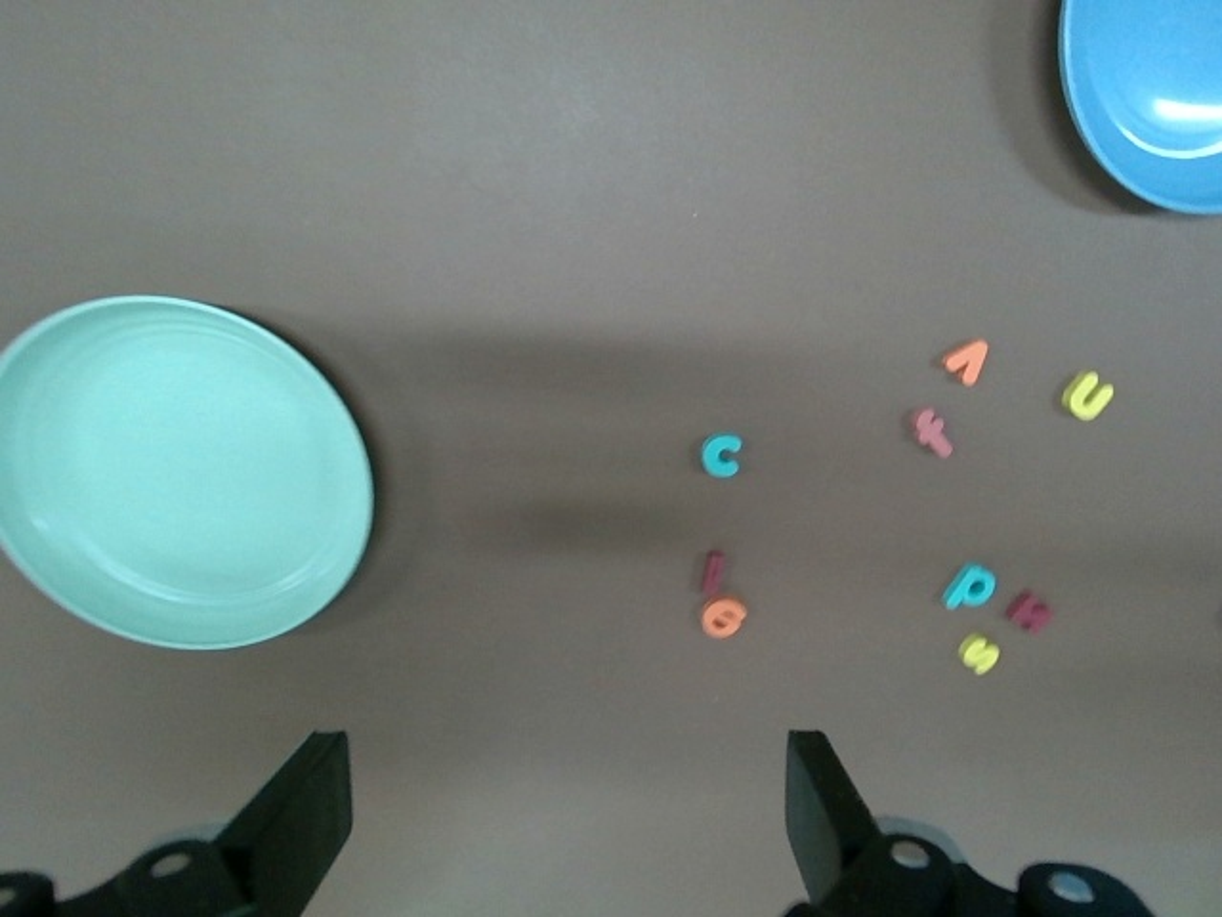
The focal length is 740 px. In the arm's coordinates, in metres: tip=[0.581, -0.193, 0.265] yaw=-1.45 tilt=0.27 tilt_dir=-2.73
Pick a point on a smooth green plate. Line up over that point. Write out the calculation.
Smooth green plate: at (188, 482)
Going straight down, the gripper lands at: (559, 415)
Gap right in the picture ≈ -0.208 m
Gap up in the picture ≈ -0.028 m
Picture right, in the arm's axes = (cos(yaw), sin(yaw)) = (cos(-1.45), sin(-1.45)) = (0.121, -0.993)
Picture up, in the arm's axes = (-sin(yaw), cos(yaw)) = (0.993, 0.121)
Move = gap right × picture right + gap up × picture up = -0.208 × (0.121, -0.993) + (-0.028) × (0.993, 0.121) = (-0.053, 0.203) m
Goal = tip + move = (0.581, -0.193) + (-0.053, 0.203) = (0.528, 0.010) m
Length of the move = √((-0.053)² + 0.203²) = 0.210 m
Already lined up (within 0.02 m)? 0.210 ≥ 0.02, so no
